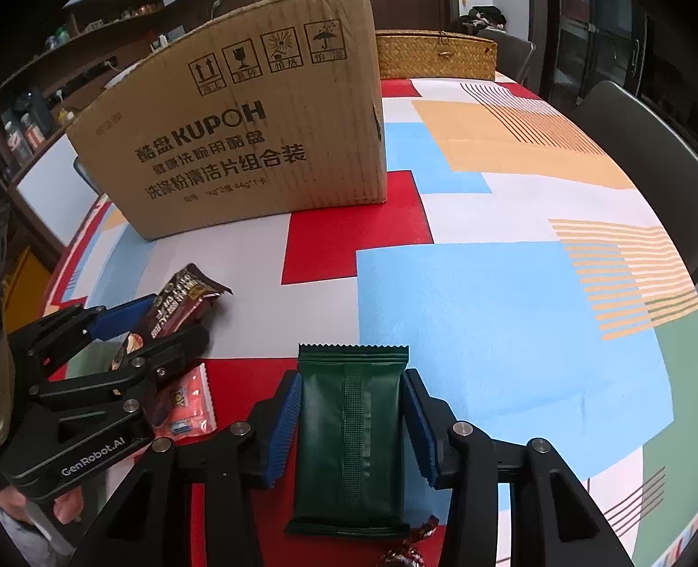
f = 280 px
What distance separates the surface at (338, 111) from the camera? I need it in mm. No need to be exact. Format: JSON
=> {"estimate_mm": 129}
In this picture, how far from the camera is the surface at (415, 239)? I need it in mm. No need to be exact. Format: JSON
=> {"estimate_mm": 172}
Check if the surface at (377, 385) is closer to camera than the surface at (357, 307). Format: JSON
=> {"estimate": true}
